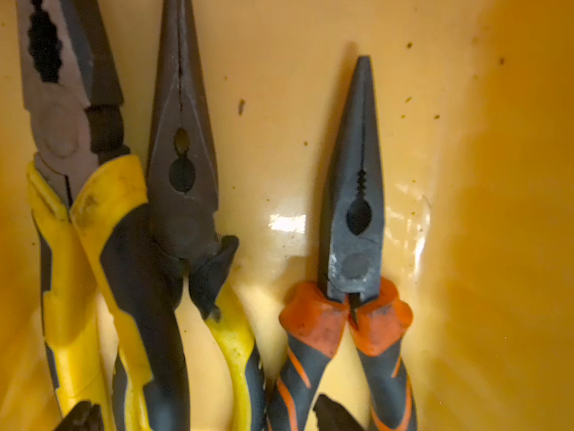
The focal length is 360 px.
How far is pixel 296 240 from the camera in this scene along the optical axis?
0.416ft

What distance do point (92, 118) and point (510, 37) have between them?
0.111 m

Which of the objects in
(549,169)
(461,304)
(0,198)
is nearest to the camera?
(0,198)

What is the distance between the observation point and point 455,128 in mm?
124

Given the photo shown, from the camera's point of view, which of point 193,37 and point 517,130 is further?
point 517,130

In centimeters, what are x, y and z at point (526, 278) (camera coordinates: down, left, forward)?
(1.7, -6.4, 11.8)

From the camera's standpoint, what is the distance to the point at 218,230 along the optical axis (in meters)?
0.118

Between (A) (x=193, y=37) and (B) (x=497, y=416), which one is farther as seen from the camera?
(B) (x=497, y=416)

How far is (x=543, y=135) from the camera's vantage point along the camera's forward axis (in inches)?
4.30

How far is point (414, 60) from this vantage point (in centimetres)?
11.5

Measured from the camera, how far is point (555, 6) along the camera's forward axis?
4.03 inches

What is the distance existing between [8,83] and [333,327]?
11.9 centimetres

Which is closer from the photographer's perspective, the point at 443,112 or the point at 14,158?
the point at 14,158

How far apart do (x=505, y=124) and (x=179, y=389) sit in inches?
4.52

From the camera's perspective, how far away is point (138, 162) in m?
0.091

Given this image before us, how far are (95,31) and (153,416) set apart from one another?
95mm

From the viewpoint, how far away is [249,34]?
0.328 feet

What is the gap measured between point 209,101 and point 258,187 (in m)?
0.030

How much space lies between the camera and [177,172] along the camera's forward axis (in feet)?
0.325

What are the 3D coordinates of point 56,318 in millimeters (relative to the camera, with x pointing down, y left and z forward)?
(29, 69, 95)

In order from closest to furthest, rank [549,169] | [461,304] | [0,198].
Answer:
[0,198]
[549,169]
[461,304]

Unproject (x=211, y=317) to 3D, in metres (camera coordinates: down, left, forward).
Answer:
(0.032, 0.025, 0.115)
